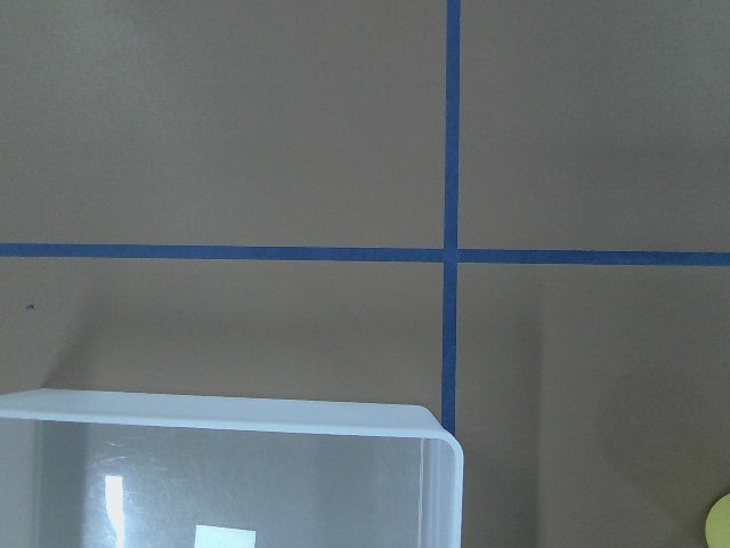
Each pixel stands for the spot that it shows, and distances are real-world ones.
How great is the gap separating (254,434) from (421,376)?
0.129 m

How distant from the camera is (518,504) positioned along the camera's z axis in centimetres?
37.7

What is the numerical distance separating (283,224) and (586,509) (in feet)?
0.974

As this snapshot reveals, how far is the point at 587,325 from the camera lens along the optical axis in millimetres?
375

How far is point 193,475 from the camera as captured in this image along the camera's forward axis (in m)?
0.390

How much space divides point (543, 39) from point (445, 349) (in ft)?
0.759

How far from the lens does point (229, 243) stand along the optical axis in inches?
15.36

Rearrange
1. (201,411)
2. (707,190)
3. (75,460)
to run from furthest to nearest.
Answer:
1. (75,460)
2. (707,190)
3. (201,411)

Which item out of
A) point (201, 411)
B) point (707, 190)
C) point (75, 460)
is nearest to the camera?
point (201, 411)

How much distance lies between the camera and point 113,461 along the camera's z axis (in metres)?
0.394

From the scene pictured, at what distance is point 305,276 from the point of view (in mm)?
387

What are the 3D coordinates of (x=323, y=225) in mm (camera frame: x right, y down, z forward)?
(-31, -38, 386)

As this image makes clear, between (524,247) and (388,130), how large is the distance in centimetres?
12.8

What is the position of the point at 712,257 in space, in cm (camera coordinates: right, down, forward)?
(24.2, -1.4, 36.9)

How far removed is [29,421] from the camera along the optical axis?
398 millimetres

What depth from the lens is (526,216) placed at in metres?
0.377

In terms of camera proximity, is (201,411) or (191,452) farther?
(191,452)

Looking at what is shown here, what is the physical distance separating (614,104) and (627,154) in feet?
0.120

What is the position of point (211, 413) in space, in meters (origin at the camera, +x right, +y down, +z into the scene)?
(-0.091, 0.081, 0.315)

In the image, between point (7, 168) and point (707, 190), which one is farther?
point (7, 168)

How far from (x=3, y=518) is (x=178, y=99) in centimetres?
34.3

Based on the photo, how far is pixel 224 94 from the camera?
1.280ft
